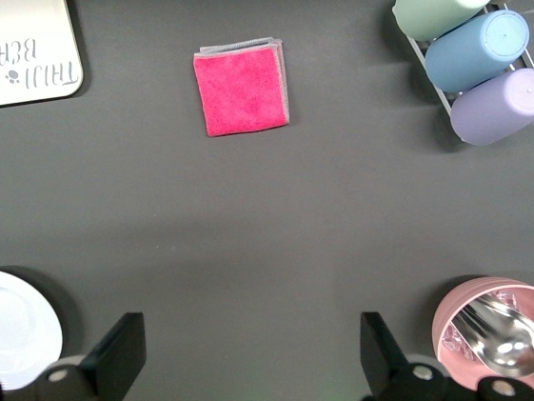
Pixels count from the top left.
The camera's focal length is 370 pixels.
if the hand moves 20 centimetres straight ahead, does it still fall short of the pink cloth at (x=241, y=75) Yes
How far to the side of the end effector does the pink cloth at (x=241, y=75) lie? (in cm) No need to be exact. left: 3
